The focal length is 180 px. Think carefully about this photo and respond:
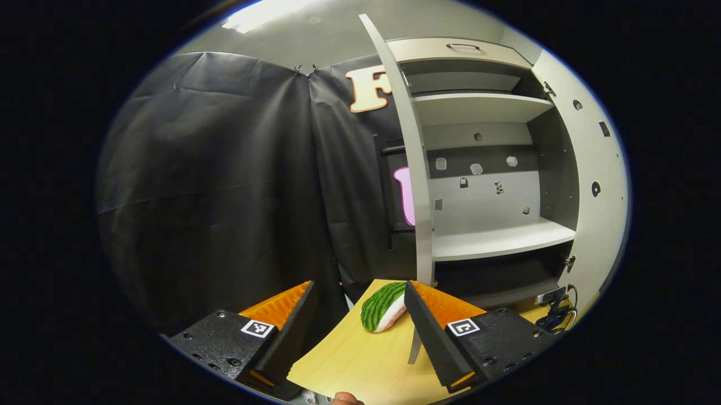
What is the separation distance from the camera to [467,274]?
0.536m

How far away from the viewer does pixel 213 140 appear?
349 millimetres

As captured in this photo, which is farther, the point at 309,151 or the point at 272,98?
the point at 309,151

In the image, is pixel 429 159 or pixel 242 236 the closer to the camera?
pixel 242 236

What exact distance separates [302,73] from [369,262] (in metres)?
1.149

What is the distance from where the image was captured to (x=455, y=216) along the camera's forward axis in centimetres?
60.7

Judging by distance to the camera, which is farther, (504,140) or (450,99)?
(504,140)

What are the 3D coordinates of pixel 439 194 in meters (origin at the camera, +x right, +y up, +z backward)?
(0.292, 0.044, -0.618)

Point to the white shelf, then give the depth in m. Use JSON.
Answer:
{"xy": [495, 239], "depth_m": 0.401}

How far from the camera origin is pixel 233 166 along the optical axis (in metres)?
0.417

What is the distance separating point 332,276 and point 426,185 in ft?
2.478

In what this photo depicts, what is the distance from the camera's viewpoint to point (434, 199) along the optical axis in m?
0.628

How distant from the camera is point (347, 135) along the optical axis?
71.7 centimetres

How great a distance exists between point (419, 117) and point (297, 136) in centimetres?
47.9

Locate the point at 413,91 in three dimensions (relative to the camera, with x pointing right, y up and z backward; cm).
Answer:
(20.3, 49.0, -53.5)

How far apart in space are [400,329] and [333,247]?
50.2cm

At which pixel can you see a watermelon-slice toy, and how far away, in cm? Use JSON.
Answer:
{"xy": [383, 306], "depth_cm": 49.6}

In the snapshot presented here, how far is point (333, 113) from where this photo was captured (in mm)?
707

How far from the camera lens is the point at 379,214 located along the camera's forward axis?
738 millimetres
